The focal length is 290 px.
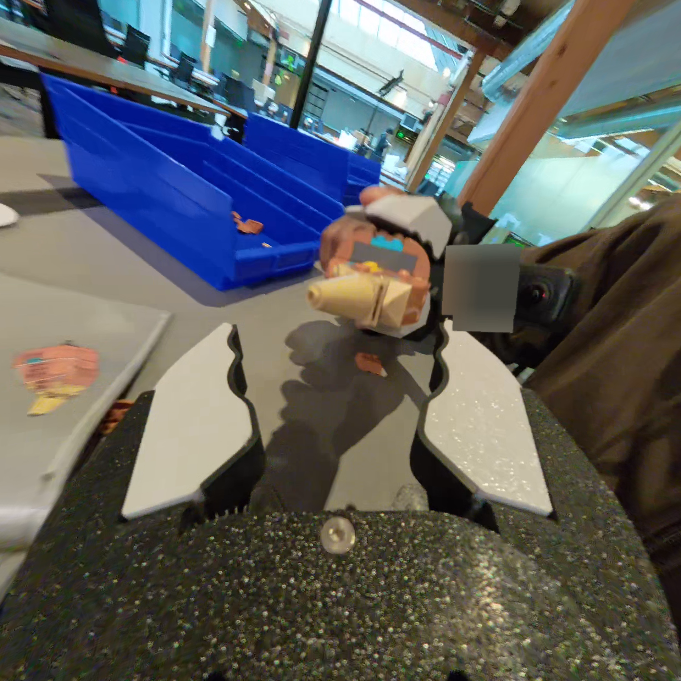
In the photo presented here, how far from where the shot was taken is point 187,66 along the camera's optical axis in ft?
13.828

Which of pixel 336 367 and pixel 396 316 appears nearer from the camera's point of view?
pixel 396 316

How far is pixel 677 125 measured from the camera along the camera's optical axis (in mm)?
2023

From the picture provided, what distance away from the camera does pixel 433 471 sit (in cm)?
6.9

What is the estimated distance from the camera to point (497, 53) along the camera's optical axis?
4.350 metres

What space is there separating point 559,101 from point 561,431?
6.263ft

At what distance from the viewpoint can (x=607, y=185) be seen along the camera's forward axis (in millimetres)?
2840

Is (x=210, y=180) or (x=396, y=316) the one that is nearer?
(x=396, y=316)

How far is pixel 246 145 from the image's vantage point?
670 millimetres

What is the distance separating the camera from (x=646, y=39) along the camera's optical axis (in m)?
2.679

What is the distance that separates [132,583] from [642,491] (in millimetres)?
312

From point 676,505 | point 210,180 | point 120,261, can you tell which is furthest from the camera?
point 210,180

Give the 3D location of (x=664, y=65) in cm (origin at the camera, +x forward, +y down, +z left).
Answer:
(238.2, -229.6, -270.1)

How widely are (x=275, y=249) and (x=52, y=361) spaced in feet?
0.708

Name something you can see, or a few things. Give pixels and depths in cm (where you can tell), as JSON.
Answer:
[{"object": "blue bin", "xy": [184, 199], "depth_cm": 27.0}, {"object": "brown brick", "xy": [114, 416]}, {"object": "instruction sheet", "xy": [55, 368], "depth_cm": 16.3}]

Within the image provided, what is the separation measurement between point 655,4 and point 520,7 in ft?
5.899

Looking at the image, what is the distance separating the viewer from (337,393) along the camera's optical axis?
0.261 metres

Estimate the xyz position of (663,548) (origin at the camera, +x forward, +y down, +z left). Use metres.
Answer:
(0.191, 0.139, -0.215)
